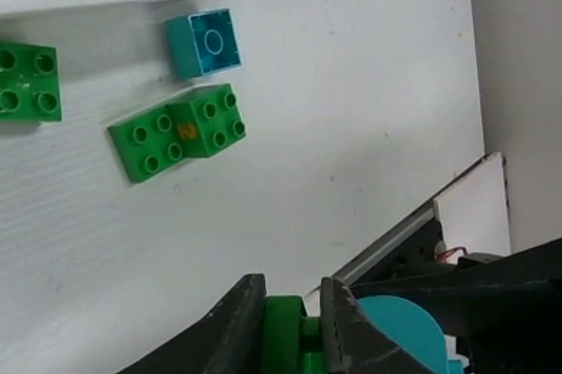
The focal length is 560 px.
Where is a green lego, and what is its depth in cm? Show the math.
Pixel: (9, 78)
Endpoints: (10, 42), (10, 121)
Apparent size = 121 - 42 = 79 px
Physical size ≈ 3.1 cm
Depth = focal length * physical size / apparent size = 560 * 3.1 / 79 = 22.0 cm
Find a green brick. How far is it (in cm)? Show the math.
Pixel: (145, 139)
Endpoints: (136, 114), (162, 171)
Apparent size = sqrt((162 - 136)^2 + (171 - 114)^2) = 63 px
Physical size ≈ 3.1 cm
Depth = focal length * physical size / apparent size = 560 * 3.1 / 63 = 27.6 cm
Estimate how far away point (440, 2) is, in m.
0.565
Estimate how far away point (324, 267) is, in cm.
43.4
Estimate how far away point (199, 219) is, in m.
0.333
